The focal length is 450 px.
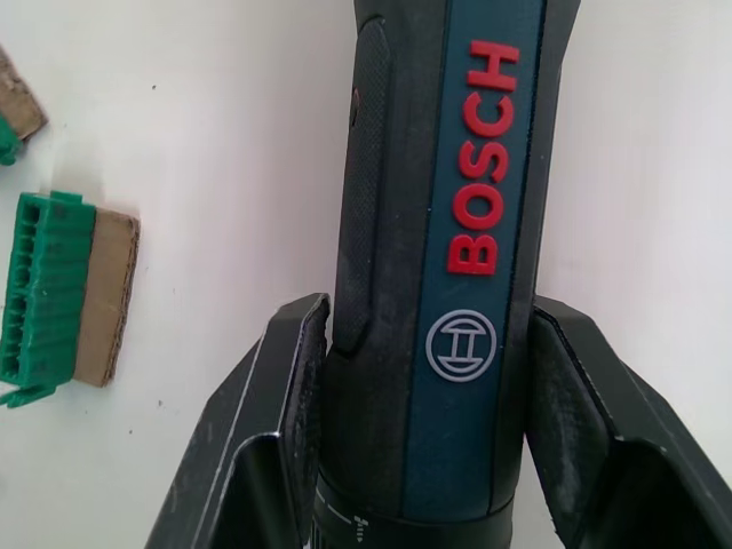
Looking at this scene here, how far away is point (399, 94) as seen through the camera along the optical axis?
0.07m

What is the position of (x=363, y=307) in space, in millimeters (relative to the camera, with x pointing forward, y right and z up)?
(78, 0, -6)

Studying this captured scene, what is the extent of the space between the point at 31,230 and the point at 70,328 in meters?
0.03

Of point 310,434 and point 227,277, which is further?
point 227,277

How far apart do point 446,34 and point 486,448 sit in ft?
0.23

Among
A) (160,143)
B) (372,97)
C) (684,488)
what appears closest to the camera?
(684,488)

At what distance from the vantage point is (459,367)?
0.246 feet

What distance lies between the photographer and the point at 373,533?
79 millimetres

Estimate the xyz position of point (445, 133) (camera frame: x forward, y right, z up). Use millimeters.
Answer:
(71, 13, 22)

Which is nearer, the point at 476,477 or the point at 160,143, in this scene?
the point at 476,477

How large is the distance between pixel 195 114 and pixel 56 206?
0.130 ft

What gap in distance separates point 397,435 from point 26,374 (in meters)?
0.09

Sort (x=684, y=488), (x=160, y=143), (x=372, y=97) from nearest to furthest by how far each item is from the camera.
(x=684, y=488) < (x=372, y=97) < (x=160, y=143)

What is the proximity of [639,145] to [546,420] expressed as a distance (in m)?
0.07

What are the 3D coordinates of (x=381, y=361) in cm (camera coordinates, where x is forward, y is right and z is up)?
(7.6, 0.3, -1.6)

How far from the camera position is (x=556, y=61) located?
72 mm

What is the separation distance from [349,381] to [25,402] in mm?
87

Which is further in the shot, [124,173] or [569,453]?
[124,173]

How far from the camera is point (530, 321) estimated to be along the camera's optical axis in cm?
7.9

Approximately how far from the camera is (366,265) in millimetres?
77

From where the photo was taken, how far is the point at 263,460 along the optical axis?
0.06 m

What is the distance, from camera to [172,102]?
112 mm

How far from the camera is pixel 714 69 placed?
0.326 ft
